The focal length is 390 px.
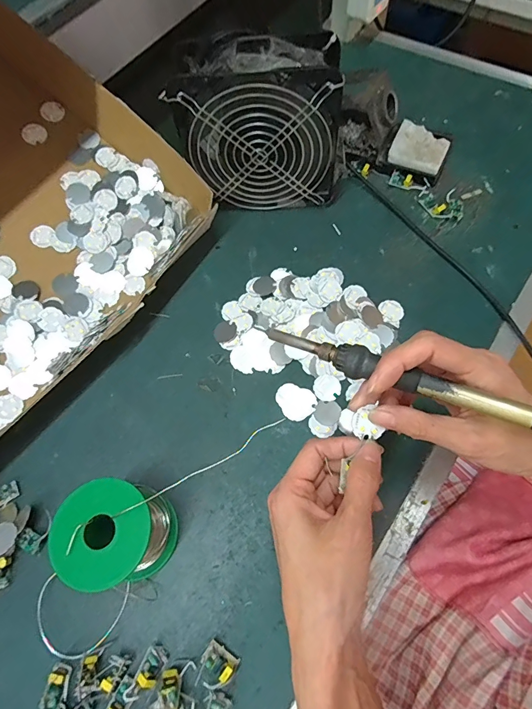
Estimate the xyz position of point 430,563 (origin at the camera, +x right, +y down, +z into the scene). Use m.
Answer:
(0.161, 0.204, 0.383)

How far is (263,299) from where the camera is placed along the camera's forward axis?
0.402 metres

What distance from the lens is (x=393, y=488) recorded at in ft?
1.077

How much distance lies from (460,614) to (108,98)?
598 mm

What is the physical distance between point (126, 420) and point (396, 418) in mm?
243

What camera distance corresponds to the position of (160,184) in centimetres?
43.6

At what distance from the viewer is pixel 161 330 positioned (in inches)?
15.82

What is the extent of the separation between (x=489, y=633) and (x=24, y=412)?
457 mm

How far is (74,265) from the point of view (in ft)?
1.348

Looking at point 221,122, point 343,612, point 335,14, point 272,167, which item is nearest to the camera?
point 343,612

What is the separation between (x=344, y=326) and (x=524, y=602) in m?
0.288

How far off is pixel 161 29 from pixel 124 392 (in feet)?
1.775

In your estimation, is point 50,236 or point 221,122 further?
point 50,236

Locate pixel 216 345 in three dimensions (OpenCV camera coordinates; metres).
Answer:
(-0.049, -0.009, 0.389)

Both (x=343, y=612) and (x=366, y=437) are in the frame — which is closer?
(x=343, y=612)

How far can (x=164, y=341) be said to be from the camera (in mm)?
397

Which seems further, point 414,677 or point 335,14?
point 335,14

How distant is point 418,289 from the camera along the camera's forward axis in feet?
1.305

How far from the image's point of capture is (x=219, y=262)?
1.412 feet

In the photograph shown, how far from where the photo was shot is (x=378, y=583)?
301mm

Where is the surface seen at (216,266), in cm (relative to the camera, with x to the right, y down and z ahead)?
(-5.4, -9.6, 42.8)

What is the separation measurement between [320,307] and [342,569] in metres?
0.242

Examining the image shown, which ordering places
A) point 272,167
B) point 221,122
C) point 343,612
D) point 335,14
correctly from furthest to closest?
point 335,14 → point 272,167 → point 221,122 → point 343,612
